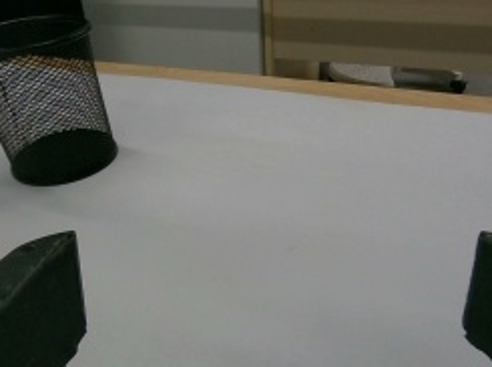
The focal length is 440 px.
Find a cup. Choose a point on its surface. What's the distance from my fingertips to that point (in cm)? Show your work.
Where the fingertips would meet: at (268, 247), depth ≈ 11.2 cm
Cup: at (27, 57), depth ≈ 26.5 cm
Ahead = object depth − fingertip depth = 26.5 − 11.2 = 15.3 cm
Right of the fingertips ≈ -13.5 cm
Down from the fingertips ≈ -10.7 cm
Distance = √(ahead² + right² + down²) = √(15.3² + (-13.5)² + (-10.7)²) = 23.0 cm
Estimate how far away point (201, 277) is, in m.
0.229
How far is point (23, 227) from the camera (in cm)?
27.8
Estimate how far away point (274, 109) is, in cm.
39.9
